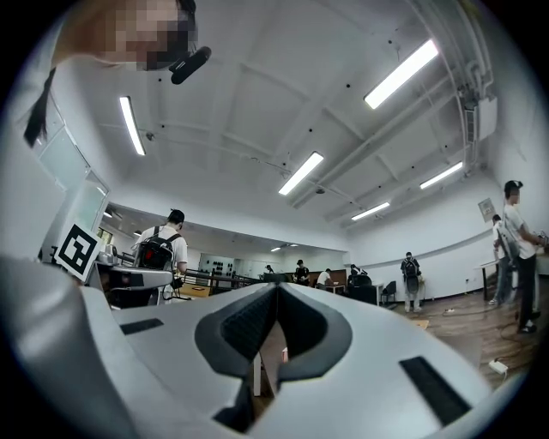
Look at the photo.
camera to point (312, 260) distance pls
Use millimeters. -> 6053 mm.
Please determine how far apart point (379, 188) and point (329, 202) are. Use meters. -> 1.595 m.
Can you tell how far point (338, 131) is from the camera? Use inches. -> 83.5 in.
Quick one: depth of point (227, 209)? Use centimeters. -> 332.2 cm.
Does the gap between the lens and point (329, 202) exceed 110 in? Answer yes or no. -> Yes.
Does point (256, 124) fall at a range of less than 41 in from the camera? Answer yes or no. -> No.
